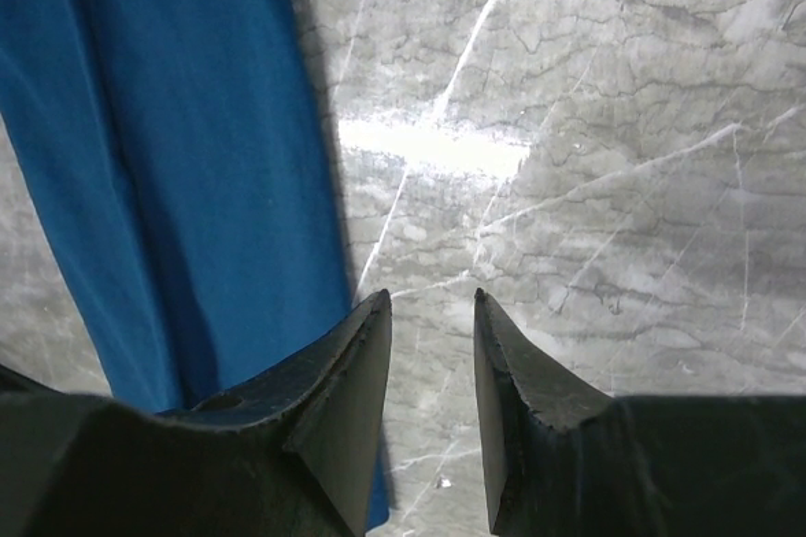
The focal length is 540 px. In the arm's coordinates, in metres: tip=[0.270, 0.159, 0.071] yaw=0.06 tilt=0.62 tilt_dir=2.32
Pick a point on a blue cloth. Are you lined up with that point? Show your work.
Blue cloth: pixel (159, 111)
Spot straight below the gripper: (504, 230)
Offset right in the picture ≈ -0.161 m
Offset up in the picture ≈ 0.033 m
Picture right, in the arm's axes = (cos(yaw), sin(yaw)) = (cos(0.06), sin(0.06)) = (0.998, 0.060)
Picture up, in the arm's axes = (-sin(yaw), cos(yaw)) = (-0.060, 0.998)
Move = offset right × picture right + offset up × picture up = -0.161 × (0.998, 0.060) + 0.033 × (-0.060, 0.998) = (-0.163, 0.023) m
Goal = tip + move = (0.270, 0.159) + (-0.163, 0.023) = (0.107, 0.182) m
Distance to move = √((-0.163)² + 0.023²) = 0.165 m
Lined up (within 0.02 m)? 0.165 ≥ 0.02, so no
